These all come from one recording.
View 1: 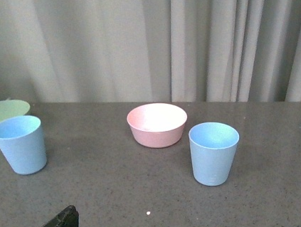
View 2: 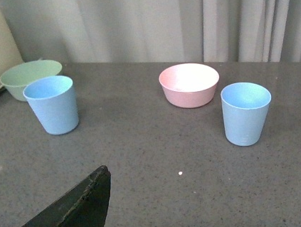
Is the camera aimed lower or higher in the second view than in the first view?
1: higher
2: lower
2: lower
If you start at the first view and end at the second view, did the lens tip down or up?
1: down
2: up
1: down
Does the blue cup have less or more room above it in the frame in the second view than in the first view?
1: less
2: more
1: less
